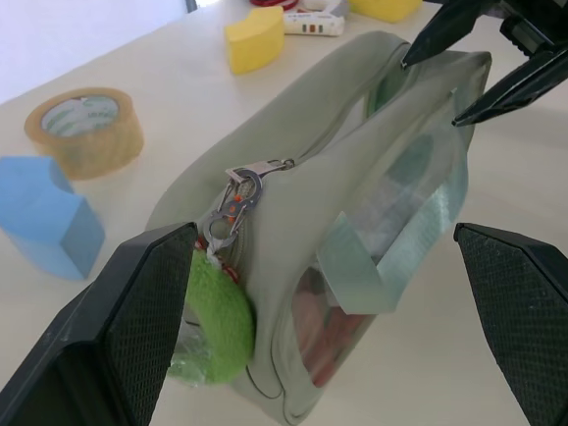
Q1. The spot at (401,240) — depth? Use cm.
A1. Around 18.8 cm.

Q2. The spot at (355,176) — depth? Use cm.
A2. Around 16.9 cm.

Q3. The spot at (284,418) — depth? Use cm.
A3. Around 20.1 cm.

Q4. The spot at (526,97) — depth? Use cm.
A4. Around 18.9 cm.

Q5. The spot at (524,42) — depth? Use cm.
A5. Around 21.2 cm.

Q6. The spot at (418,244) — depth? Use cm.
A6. Around 19.7 cm.

